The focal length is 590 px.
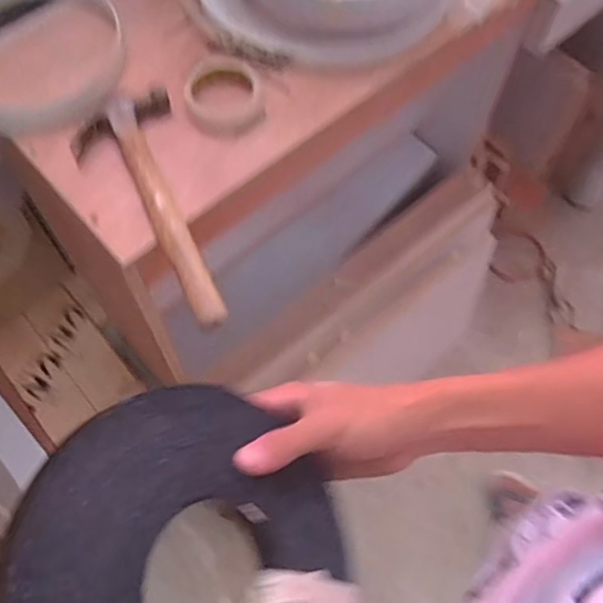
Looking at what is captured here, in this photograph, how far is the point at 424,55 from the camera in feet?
2.638

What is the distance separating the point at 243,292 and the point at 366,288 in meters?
0.249

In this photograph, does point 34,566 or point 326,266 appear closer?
point 34,566

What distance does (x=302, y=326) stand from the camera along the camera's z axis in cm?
116.8

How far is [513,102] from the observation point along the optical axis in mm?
1511

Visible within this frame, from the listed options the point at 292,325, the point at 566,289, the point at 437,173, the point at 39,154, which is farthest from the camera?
the point at 566,289

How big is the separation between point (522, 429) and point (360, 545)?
983 millimetres

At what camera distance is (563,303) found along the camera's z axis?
1.642 m

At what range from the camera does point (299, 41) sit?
76.5 cm

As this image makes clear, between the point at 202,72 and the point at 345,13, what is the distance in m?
0.199

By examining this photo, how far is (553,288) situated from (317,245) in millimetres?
850

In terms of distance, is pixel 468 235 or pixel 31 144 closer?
pixel 31 144

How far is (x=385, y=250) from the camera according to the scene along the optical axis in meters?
1.187

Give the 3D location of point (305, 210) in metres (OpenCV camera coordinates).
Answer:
(0.006, -0.176, 1.162)

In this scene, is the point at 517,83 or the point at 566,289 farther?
the point at 566,289

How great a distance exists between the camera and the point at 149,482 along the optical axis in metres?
0.315

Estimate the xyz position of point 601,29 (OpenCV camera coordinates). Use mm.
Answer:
(637, -575, 1328)

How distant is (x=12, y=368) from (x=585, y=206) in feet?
5.523

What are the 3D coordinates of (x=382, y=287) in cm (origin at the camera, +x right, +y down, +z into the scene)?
(16.4, -2.6, 121.0)

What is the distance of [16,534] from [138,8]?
770 mm

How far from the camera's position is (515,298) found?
5.391 feet

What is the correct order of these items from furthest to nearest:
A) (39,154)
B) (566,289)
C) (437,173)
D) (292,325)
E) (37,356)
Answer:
(566,289) → (37,356) → (437,173) → (292,325) → (39,154)

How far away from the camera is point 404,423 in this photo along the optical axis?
393 millimetres
